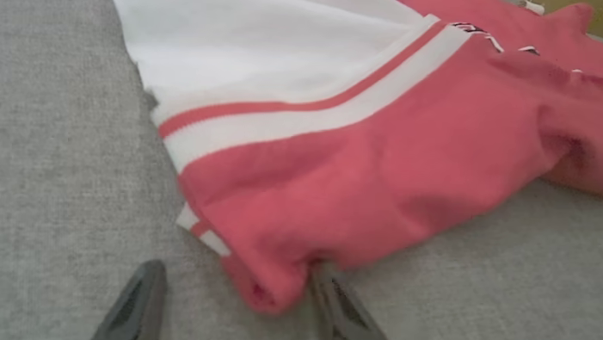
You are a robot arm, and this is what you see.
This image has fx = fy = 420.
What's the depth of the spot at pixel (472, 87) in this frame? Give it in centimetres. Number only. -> 17.3
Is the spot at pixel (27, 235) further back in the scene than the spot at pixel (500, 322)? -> No
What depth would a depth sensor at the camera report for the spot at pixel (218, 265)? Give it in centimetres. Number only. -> 10.3
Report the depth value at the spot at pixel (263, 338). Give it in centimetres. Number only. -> 9.4
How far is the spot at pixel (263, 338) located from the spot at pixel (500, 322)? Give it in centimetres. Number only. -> 7.3
